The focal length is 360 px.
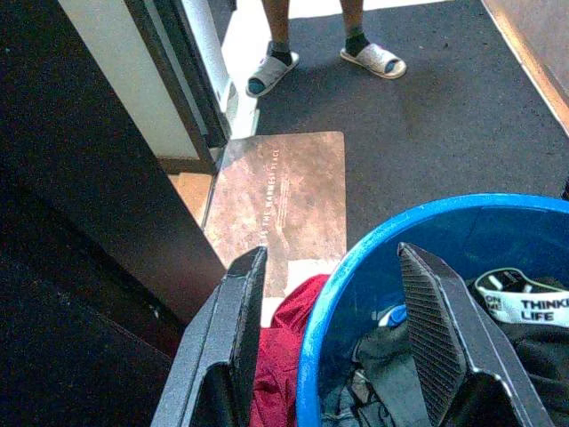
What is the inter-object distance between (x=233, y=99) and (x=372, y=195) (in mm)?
575

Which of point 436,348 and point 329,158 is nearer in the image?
point 436,348

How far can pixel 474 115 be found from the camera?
3.398 ft

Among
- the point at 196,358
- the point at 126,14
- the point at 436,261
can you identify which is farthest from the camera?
the point at 126,14

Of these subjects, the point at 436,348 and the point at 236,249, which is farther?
the point at 236,249

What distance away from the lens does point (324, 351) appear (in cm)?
27.4

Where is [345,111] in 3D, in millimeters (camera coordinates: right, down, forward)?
(186, -313, 1113)

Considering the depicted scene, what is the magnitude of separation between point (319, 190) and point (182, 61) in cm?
47.8

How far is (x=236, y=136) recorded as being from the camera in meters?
1.13

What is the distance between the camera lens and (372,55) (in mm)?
1186

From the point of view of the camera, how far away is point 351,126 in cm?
107.2

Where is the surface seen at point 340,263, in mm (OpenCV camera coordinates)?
(42, 38, 272)

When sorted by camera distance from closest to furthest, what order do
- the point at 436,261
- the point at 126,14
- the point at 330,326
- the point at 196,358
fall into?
the point at 196,358
the point at 436,261
the point at 330,326
the point at 126,14

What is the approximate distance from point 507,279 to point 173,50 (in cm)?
86.7

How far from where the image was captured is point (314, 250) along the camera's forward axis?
0.86 metres

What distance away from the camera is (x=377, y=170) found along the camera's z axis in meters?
0.96

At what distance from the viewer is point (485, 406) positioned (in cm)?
6.8

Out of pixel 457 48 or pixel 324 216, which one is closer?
pixel 324 216

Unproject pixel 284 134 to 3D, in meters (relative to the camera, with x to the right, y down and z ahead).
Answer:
(-0.003, -0.237, 1.096)

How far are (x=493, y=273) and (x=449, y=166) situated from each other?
67.2 centimetres

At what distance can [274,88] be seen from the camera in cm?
123.8

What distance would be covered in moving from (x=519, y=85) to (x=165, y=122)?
1046 millimetres

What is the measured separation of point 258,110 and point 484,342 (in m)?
1.17
